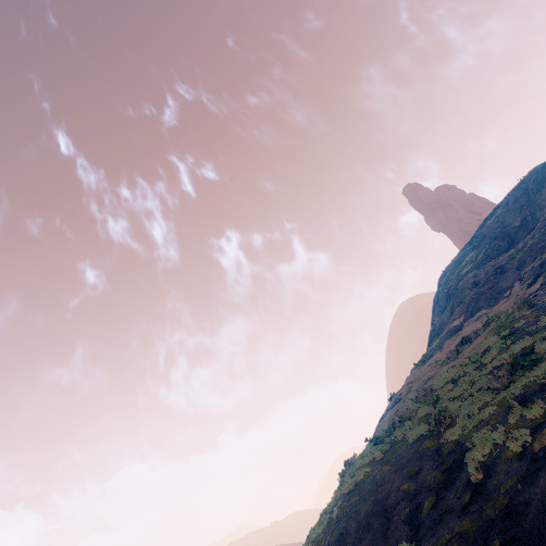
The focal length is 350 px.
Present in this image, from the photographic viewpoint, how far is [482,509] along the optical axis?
10097 mm

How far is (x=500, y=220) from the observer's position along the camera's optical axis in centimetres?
4488

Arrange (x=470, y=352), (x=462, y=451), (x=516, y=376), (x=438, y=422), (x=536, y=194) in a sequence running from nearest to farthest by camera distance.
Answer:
(x=462, y=451) → (x=516, y=376) → (x=438, y=422) → (x=470, y=352) → (x=536, y=194)

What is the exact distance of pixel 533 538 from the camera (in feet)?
27.7

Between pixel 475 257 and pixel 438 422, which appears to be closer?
pixel 438 422

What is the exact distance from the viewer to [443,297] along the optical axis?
47.5m

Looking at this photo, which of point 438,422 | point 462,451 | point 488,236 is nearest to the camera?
point 462,451

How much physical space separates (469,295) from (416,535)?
1204 inches

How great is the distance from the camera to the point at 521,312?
68.9 feet

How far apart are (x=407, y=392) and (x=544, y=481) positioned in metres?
18.8

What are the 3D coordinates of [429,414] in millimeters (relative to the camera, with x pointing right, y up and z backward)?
(7427, -6629, -17364)

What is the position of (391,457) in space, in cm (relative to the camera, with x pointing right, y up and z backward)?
(511, -786, -1592)

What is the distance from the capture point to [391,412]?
85.3 ft

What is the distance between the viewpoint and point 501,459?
35.5 feet

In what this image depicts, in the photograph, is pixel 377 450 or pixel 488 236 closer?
pixel 377 450

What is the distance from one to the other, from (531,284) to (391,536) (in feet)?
77.5

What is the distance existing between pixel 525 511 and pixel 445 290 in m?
43.3

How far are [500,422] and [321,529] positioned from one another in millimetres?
8637

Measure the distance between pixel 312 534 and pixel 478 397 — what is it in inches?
370

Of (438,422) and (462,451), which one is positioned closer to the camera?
(462,451)

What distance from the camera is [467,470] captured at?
11843 millimetres

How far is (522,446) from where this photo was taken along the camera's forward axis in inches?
413

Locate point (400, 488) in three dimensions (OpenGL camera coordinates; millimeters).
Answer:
(4702, -7841, -13646)
